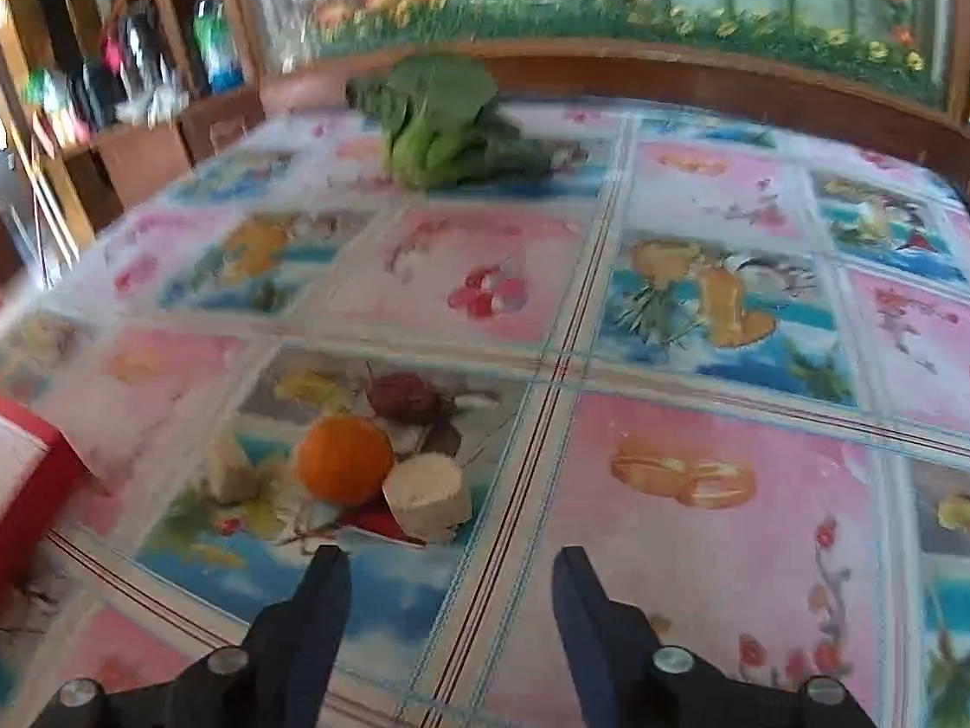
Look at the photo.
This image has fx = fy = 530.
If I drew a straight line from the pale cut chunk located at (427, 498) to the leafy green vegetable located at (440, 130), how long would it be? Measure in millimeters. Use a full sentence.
Measured point to point, the pale cut chunk located at (427, 498) and the leafy green vegetable located at (440, 130) are 273 millimeters apart.
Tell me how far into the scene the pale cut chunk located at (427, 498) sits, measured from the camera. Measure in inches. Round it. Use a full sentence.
From where the picture was taken, the pale cut chunk located at (427, 498) is about 6 inches away.
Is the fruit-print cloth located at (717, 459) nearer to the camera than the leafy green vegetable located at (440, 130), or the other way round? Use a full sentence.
The leafy green vegetable located at (440, 130) and the fruit-print cloth located at (717, 459) differ in depth, and the closer of them is the fruit-print cloth.
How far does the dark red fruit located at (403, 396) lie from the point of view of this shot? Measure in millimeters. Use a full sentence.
The estimated depth of the dark red fruit located at (403, 396) from the camera is 199 millimeters.
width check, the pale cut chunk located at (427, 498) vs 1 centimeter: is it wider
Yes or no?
yes
